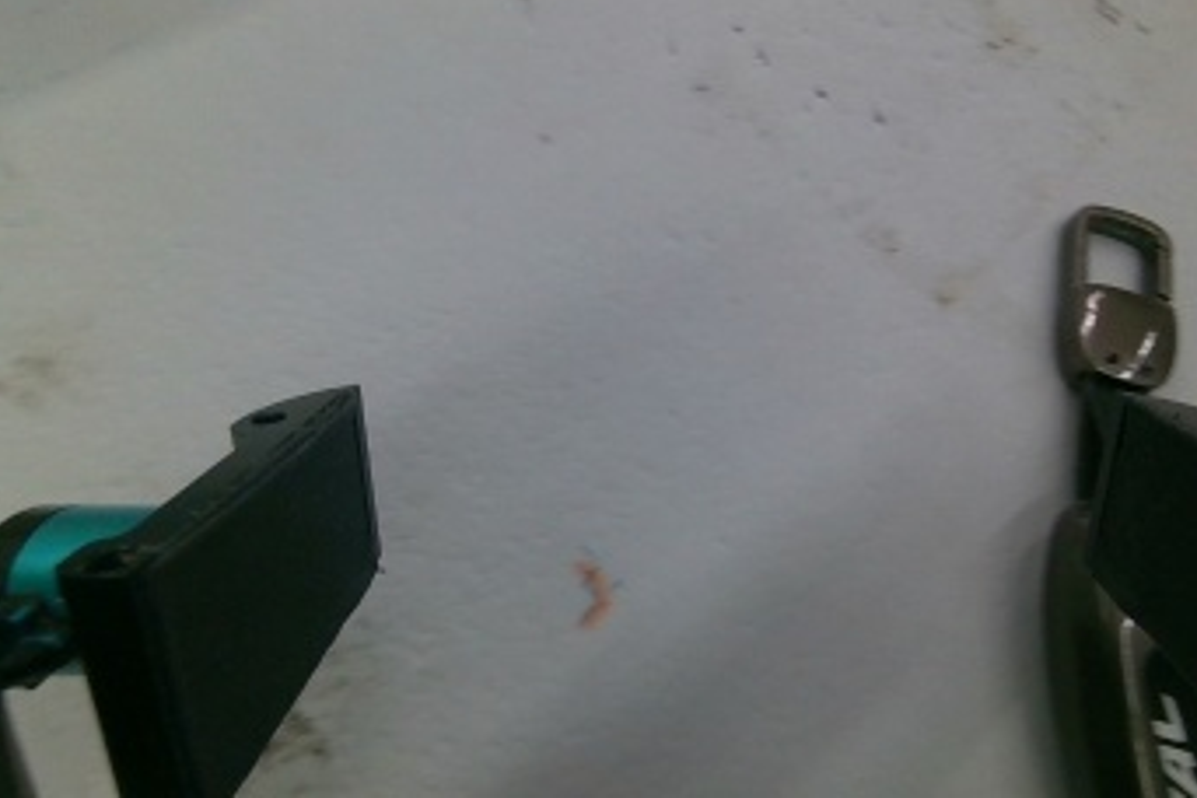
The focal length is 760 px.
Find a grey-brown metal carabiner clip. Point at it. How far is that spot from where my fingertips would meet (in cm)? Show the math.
Where the fingertips would meet: pixel (719, 428), depth ≈ 11.4 cm
Grey-brown metal carabiner clip: pixel (1114, 320), depth ≈ 14.8 cm
Ahead = object depth − fingertip depth = 14.8 − 11.4 = 3.4 cm
Right of the fingertips ≈ 8.0 cm
Down from the fingertips ≈ -1.9 cm
Distance = √(ahead² + right² + down²) = √(3.4² + 8.0² + (-1.9)²) = 8.9 cm
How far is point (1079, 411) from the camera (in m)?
0.149
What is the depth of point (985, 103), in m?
0.175
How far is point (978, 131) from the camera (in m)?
0.172
